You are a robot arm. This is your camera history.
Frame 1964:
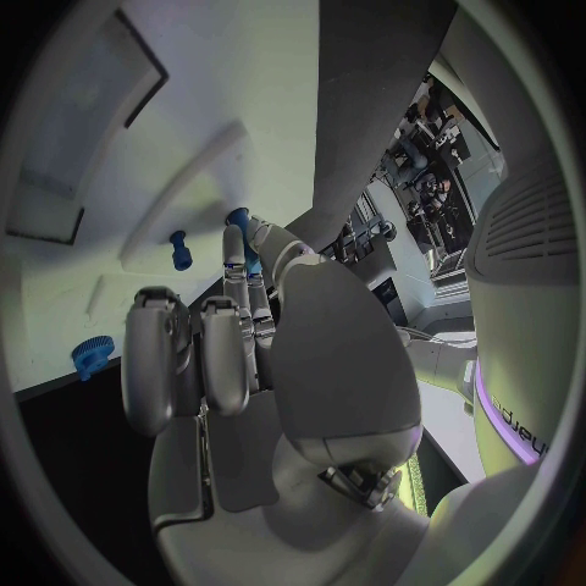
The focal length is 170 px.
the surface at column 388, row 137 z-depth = 15.5 cm
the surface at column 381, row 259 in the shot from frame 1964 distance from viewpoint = 132.3 cm
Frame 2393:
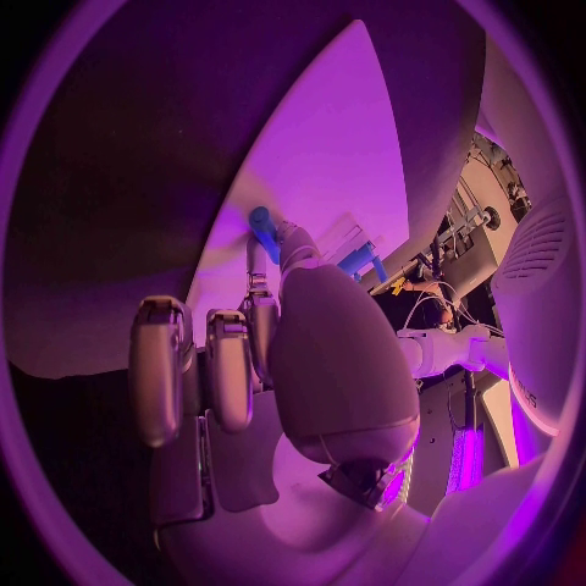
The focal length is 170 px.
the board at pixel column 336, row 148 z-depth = 8.5 cm
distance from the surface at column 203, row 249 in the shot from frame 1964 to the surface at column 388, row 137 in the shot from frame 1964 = 25.0 cm
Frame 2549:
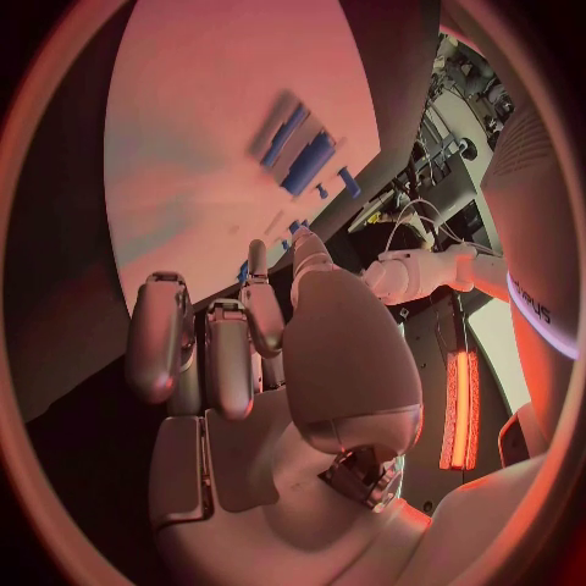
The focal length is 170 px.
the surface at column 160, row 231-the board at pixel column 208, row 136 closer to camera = the board at pixel column 208, row 136
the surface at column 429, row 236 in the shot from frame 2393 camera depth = 42.2 cm
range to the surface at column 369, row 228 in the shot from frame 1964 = 131.6 cm
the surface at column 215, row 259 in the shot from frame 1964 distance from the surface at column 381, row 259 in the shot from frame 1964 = 148.1 cm
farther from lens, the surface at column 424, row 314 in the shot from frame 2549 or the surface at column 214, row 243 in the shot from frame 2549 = the surface at column 424, row 314 in the shot from frame 2549
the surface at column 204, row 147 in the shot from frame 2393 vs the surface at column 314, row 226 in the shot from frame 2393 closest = the surface at column 204, row 147 in the shot from frame 2393
